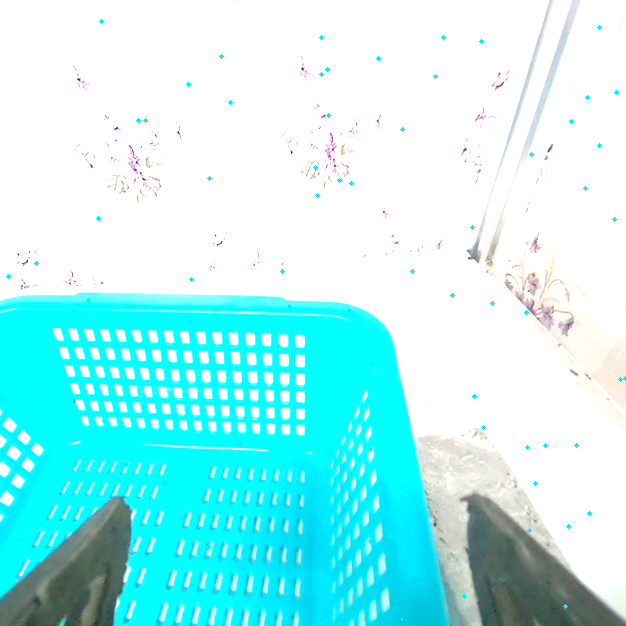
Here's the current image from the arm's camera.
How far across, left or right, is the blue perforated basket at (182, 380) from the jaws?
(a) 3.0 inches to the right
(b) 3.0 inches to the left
b
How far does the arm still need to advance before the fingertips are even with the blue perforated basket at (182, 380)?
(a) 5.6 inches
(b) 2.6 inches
a
